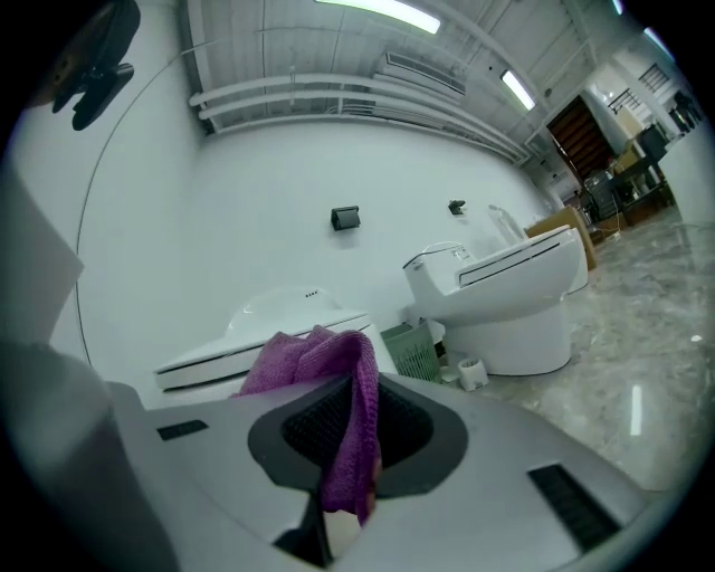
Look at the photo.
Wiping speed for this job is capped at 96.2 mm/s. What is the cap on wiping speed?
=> 96.2 mm/s
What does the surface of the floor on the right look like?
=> It is shiny and grey with a marbled, stone-like pattern.
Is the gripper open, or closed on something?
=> The gripper is closed on a purple cloth.
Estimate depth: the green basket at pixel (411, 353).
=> 65 centimetres.
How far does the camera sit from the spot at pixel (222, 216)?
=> 93 centimetres.
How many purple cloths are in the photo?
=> Just one.
